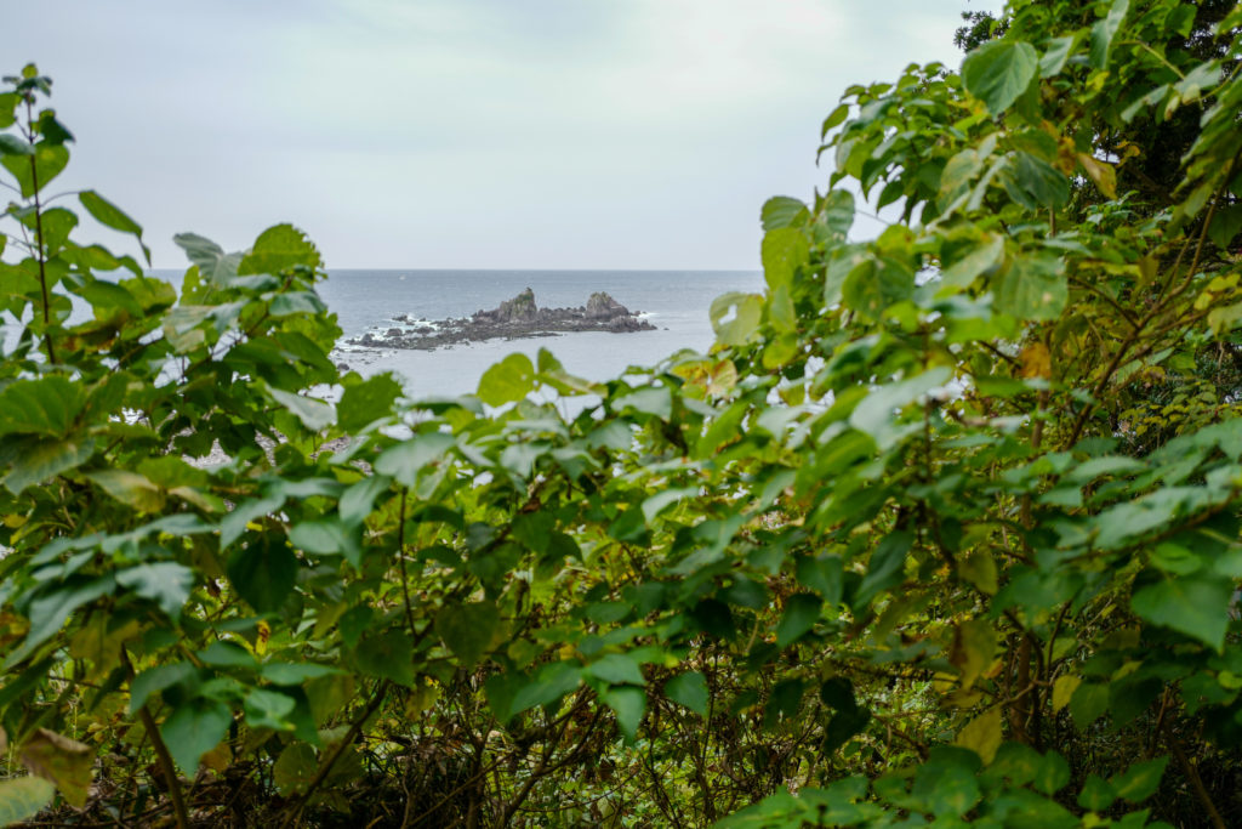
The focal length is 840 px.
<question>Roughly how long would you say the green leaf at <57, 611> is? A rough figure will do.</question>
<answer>About 141 millimeters.</answer>
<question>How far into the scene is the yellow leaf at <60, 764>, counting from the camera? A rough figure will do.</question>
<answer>About 1055 millimeters.</answer>
